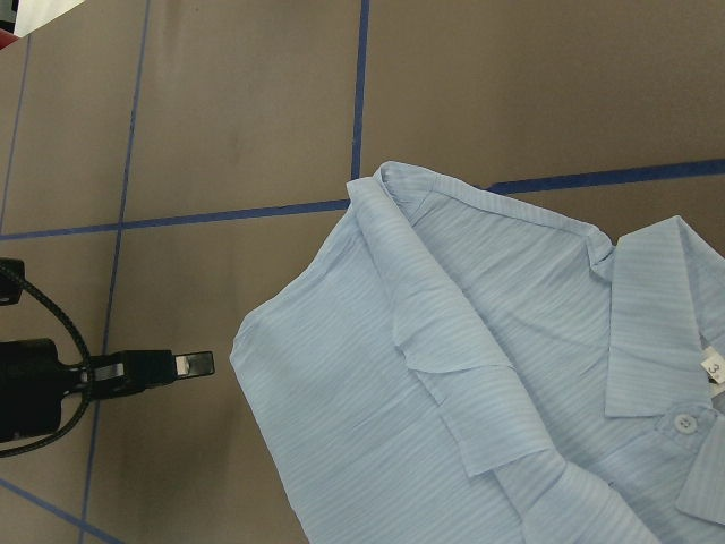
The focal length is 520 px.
**I want to know how far point (126, 206) is from the camera.**
0.710m

**which is nearer, point (219, 228) or point (525, 58)**
point (525, 58)

**Q: distance between point (479, 366) and point (219, 228)?**
0.351m

**Please report the distance between the lens and point (685, 415).**
0.326m

